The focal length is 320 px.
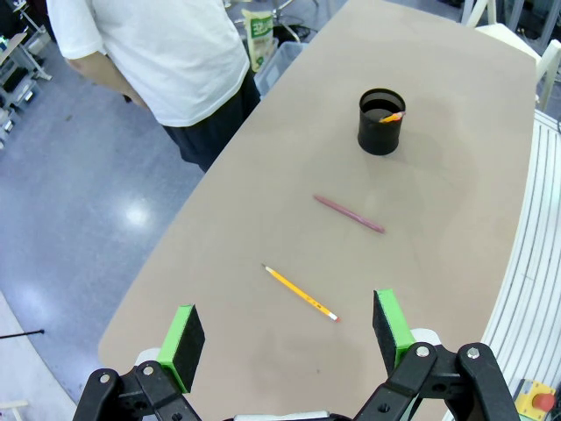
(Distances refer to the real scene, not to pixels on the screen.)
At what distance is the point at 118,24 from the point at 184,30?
155 millimetres

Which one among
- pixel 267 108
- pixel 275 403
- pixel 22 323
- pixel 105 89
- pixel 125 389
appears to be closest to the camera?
pixel 125 389

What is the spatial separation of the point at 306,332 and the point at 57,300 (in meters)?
1.979

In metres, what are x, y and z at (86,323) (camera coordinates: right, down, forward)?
(-1.183, 0.645, 1.591)

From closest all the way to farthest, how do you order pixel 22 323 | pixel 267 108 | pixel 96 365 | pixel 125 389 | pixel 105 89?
pixel 125 389 < pixel 267 108 < pixel 96 365 < pixel 22 323 < pixel 105 89

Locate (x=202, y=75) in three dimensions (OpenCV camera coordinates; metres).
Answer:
(-0.203, -0.355, 0.735)

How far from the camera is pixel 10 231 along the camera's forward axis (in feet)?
6.644

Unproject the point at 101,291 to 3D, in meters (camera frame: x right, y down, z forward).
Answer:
(-1.084, 0.451, 1.656)

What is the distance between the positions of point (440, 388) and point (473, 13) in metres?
1.440

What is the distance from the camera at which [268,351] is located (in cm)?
48.5

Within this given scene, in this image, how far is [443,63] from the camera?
65.6cm

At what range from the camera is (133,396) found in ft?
0.286

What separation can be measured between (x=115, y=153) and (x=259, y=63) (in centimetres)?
119.9

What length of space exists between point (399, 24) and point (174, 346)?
93.2 cm

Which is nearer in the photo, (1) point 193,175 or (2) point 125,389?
(2) point 125,389

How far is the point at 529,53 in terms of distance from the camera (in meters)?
0.902

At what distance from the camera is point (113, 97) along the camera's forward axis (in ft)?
7.670

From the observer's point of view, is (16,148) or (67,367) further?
(16,148)

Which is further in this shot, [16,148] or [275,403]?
[16,148]

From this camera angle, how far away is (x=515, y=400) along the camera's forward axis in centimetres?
44.1

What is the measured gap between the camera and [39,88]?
286.7 cm

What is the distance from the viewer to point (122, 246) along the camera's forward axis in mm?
1744

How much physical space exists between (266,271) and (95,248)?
1.701 meters
